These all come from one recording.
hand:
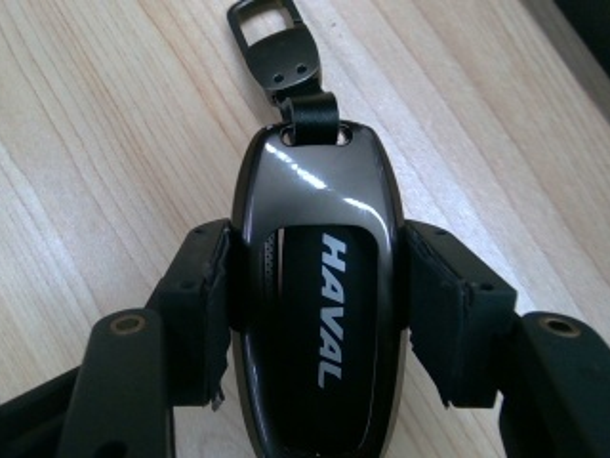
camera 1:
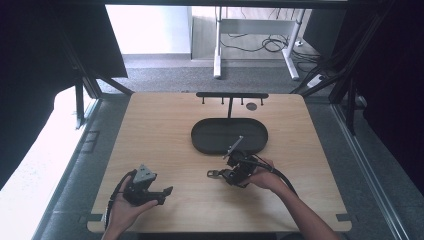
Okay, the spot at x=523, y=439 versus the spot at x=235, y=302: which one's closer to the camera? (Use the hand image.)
The spot at x=523, y=439
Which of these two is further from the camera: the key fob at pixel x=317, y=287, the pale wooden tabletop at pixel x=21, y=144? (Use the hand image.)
The pale wooden tabletop
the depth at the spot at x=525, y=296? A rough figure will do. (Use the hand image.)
13 cm
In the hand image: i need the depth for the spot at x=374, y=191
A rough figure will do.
9 cm
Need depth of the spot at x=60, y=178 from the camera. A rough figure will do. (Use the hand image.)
14 cm
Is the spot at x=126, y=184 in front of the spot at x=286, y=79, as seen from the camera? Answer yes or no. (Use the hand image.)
No
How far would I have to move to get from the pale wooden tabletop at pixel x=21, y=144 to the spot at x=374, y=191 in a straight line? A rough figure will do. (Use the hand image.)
12 cm
